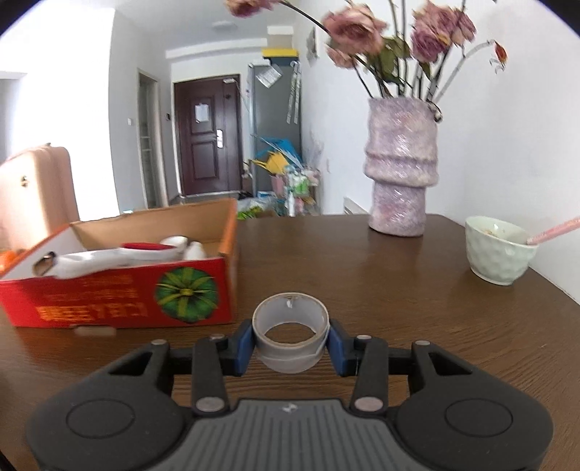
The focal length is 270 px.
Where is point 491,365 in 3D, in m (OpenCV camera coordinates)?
(0.174, 0.090, 0.174)

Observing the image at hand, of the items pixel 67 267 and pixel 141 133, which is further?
pixel 141 133

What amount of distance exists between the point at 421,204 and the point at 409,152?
3.95 inches

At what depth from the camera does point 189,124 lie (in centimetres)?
397.9

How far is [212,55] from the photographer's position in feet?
11.197

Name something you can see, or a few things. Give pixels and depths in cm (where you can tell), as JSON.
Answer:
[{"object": "spoon", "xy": [554, 231]}, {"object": "cardboard box", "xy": [120, 301], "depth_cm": 21.5}, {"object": "clear tape roll", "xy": [290, 337]}, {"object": "wooden table", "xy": [399, 308], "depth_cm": 26.3}]

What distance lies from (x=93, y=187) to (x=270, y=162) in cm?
190.3

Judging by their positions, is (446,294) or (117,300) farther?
(446,294)

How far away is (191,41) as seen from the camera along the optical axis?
2.926 meters

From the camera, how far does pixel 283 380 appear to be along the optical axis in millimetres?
187

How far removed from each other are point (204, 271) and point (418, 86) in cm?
40.7

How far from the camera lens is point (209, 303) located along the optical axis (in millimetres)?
231

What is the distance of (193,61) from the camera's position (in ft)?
11.207

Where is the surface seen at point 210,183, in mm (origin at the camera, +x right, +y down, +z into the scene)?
(-1437, -1378, 4495)

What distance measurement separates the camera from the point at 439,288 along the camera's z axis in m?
0.294

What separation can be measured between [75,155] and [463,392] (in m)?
3.232

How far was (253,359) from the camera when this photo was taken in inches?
8.08

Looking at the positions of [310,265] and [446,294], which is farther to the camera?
[310,265]
